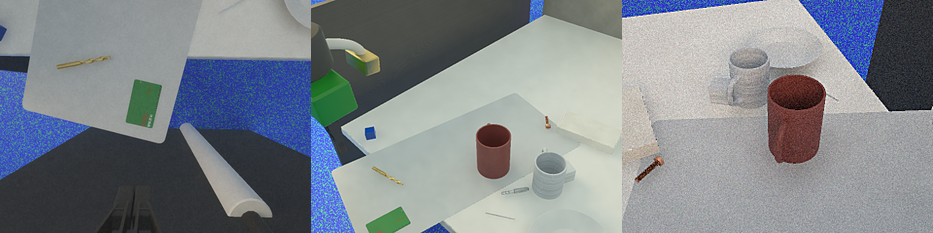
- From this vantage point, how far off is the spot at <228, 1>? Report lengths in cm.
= 37
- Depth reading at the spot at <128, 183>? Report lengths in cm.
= 54
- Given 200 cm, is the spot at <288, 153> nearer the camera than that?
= yep
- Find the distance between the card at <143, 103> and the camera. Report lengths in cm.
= 39
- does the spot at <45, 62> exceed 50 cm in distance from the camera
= nope
